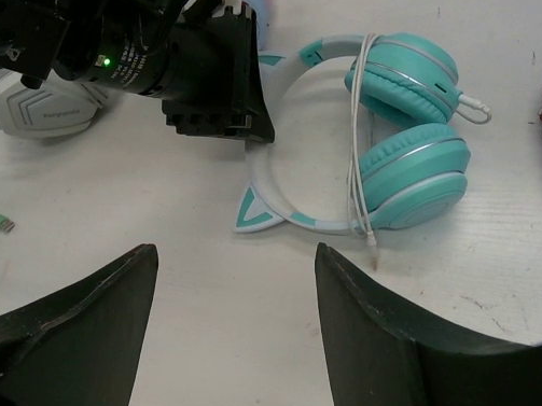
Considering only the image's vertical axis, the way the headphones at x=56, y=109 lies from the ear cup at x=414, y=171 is up.
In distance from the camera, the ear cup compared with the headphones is closer.
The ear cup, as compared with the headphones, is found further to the right in the image.
